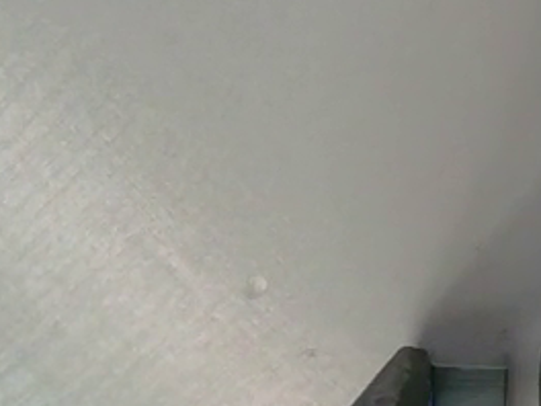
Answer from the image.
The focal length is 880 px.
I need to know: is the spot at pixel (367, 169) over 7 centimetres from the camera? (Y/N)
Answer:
Y.
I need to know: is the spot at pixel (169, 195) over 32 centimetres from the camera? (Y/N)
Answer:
N.
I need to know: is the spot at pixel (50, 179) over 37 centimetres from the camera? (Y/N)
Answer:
N.
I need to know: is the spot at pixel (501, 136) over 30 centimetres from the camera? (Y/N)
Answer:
N.
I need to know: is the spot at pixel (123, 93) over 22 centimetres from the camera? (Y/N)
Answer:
N.
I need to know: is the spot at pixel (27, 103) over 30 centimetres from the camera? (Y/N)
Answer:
N.
